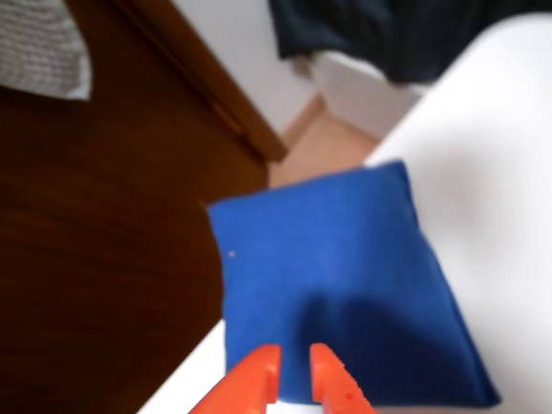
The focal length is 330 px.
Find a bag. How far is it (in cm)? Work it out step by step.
Pixel: (338, 281)
Opposite edges: (226, 327), (446, 283)
Size in pixels = sqrt((446 - 226)**2 + (327 - 283)**2) = 224 px
Physical size ~ 9.3 cm
Distance = focal length * physical size / size in pixels = 330 * 9.3 / 224 = 13.7 cm
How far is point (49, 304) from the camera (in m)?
0.360
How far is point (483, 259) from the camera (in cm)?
12.5
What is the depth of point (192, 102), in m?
0.615
